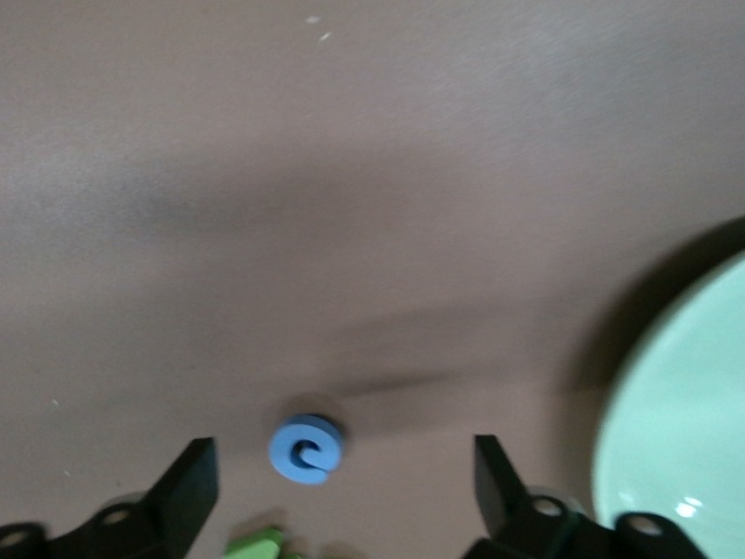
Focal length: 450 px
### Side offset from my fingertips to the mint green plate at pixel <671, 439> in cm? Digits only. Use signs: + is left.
-14.0

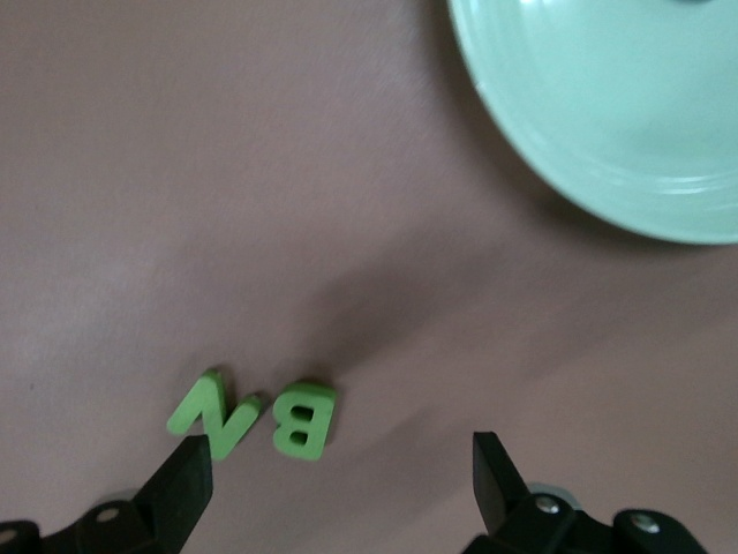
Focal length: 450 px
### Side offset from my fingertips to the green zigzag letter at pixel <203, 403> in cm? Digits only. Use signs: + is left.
+5.9

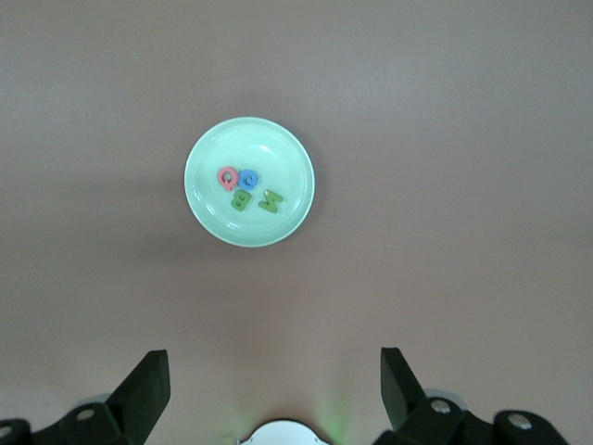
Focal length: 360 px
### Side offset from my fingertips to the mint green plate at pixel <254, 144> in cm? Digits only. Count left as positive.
+5.3

